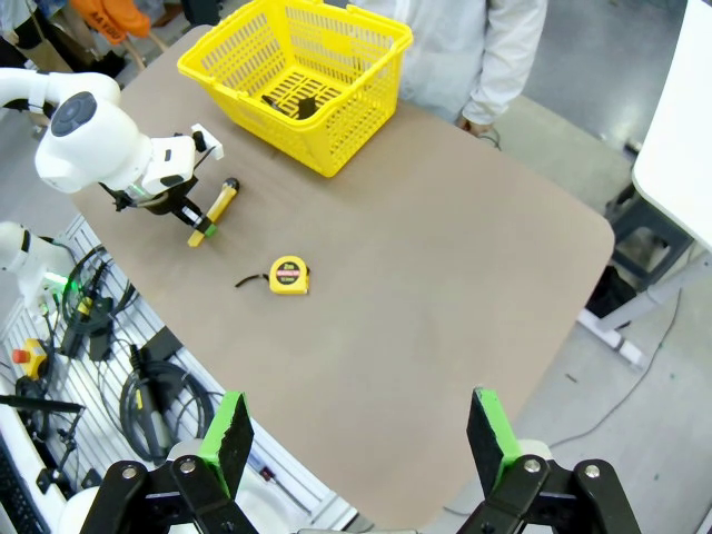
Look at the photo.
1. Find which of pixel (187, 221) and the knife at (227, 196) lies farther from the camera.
the knife at (227, 196)
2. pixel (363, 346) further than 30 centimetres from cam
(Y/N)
Y
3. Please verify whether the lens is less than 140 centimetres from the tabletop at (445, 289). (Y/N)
Y
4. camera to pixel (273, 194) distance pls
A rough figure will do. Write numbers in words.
sixty-nine centimetres
